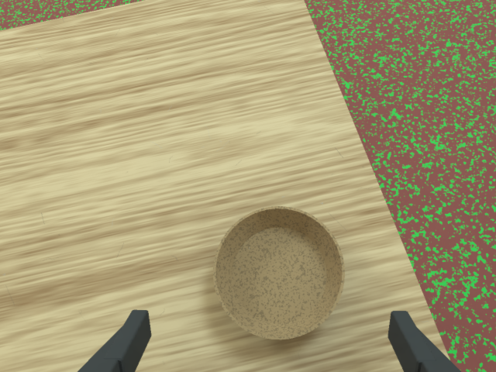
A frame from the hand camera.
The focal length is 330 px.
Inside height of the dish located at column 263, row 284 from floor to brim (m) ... 0.012
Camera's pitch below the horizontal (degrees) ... 63
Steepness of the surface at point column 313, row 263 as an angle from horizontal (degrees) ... 0
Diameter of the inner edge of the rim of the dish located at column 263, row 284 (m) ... 0.058
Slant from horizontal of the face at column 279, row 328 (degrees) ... 62
